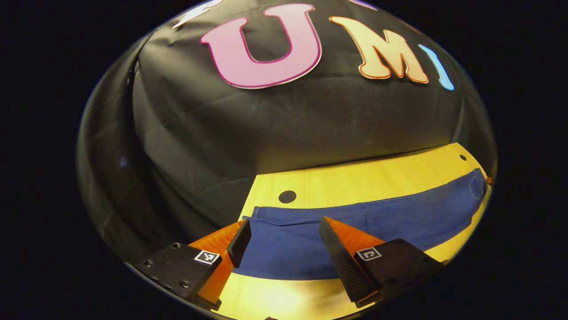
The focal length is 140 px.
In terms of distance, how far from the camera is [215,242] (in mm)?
87

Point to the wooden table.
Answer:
[355,178]

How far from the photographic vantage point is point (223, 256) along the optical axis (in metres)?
0.071

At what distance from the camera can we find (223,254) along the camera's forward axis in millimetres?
73
